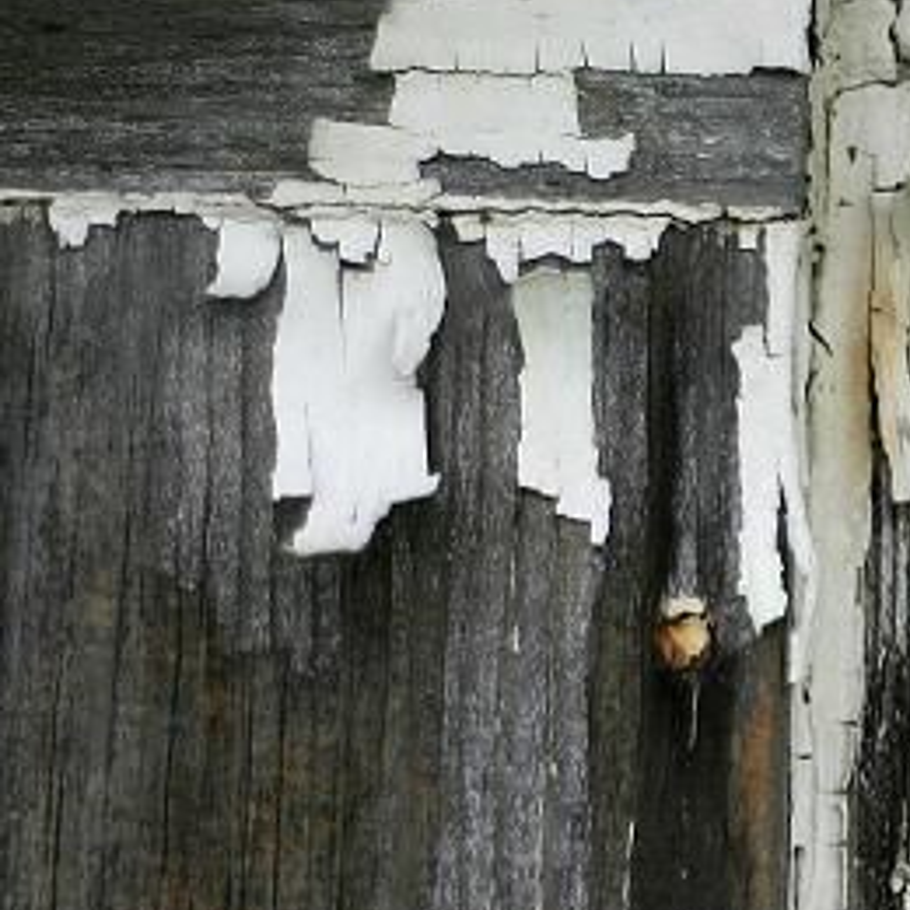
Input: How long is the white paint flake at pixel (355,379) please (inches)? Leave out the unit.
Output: 2.1
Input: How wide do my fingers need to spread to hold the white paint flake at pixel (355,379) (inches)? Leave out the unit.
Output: 0.9
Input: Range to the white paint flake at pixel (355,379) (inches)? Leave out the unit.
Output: 17.9
